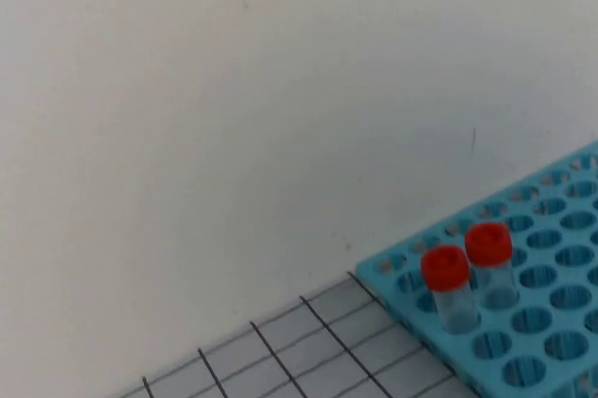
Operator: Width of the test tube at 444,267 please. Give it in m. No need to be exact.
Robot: 0.02
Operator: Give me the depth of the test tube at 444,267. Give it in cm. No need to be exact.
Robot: 45
